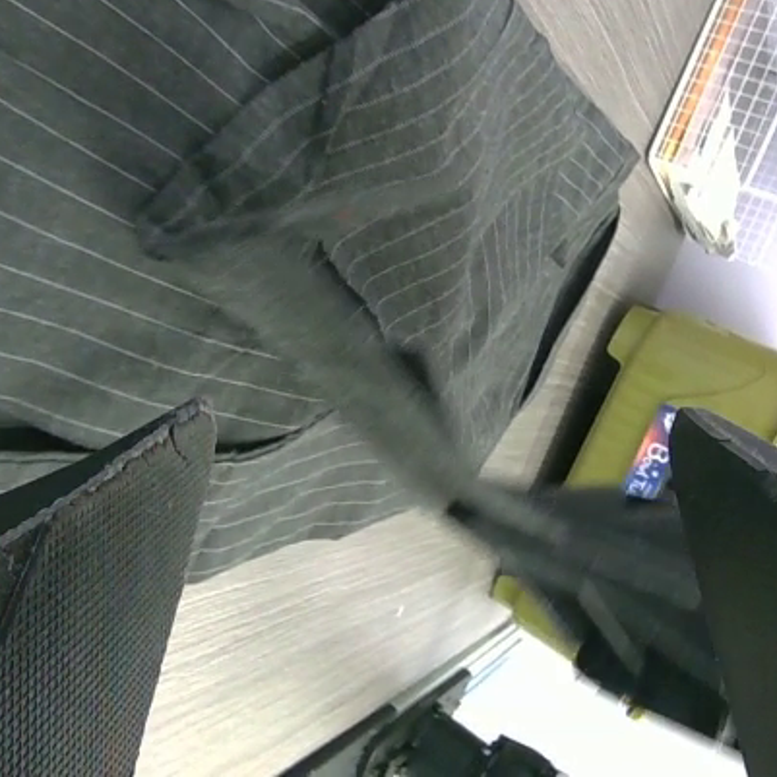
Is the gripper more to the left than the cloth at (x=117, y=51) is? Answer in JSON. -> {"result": false}
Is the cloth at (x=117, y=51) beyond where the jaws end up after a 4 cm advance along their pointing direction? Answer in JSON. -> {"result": true}
